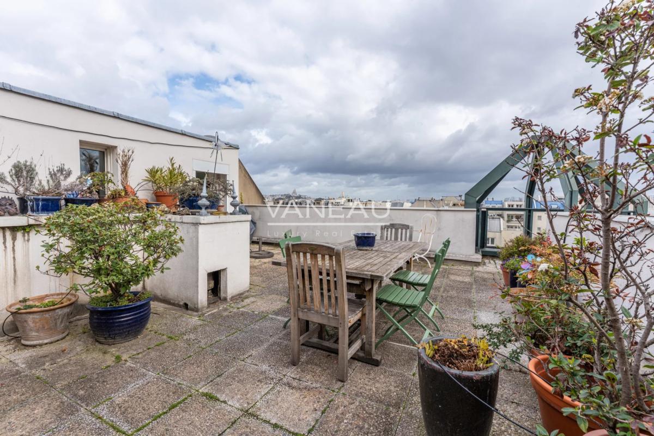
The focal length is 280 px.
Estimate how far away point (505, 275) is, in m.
4.359
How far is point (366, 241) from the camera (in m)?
3.676
